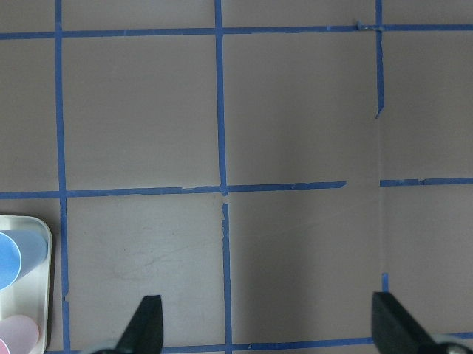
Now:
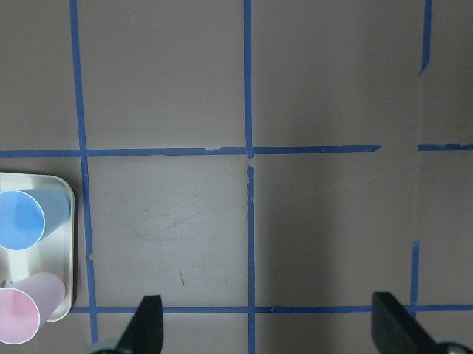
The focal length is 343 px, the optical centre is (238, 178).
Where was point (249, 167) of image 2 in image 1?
[223, 204]
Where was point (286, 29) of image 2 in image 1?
[255, 78]
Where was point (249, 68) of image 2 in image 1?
[222, 113]
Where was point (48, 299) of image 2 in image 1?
[21, 343]
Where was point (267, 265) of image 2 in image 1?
[243, 300]
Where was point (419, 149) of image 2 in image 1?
[381, 184]
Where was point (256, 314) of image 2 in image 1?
[233, 352]
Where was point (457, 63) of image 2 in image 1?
[409, 107]
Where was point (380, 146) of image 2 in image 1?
[345, 182]
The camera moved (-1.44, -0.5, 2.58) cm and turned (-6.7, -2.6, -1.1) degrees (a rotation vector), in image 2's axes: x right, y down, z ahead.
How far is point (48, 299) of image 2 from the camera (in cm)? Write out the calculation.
Match in image 1: (21, 343)
Lens distortion: small
Corrected for the turn = (21, 343) rotated by (6.7, 2.6, 1.1) degrees = (49, 289)
Disparity in y = 289 - 299 = -10 px
Pixels from centre = 289 - 178 = 111 px
Depth = (focal length * move down - pixels from centre * move ahead) / disparity = (343 * (-0.5) - 111 * 2.58) / (-10) = (-171.5 - 286.38) / (-10) = -457.88 / (-10) = 45.8 cm
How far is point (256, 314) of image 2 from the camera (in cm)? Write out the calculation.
Match in image 1: (233, 352)
Lens distortion: small
Corrected for the turn = (233, 352) rotated by (6.7, 2.6, 1.1) degrees = (246, 304)
Disparity in x = 246 - 256 = -10 px
Pixels from centre = 246 - 238 = 8 px
Depth = (focal length * move right - pixels from centre * move ahead) / disparity = (343 * (-1.44) - 8 * 2.58) / (-10) = (-493.92 - 20.64) / (-10) = -514.56 / (-10) = 51.5 cm
